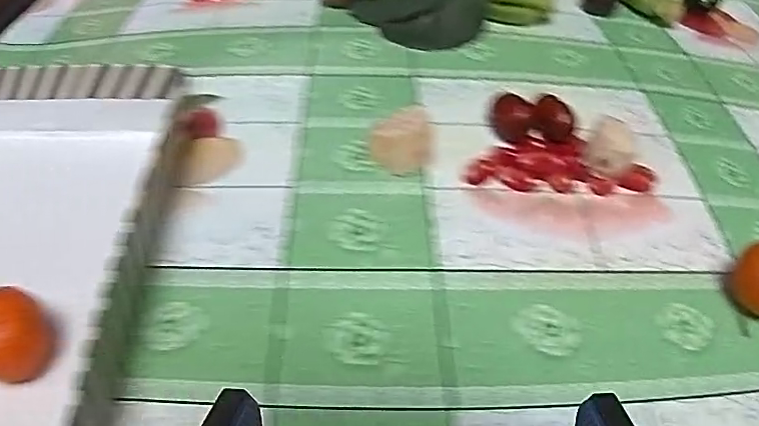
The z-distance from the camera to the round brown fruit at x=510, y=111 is 28.5cm.
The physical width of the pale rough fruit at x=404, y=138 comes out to 2.9cm.
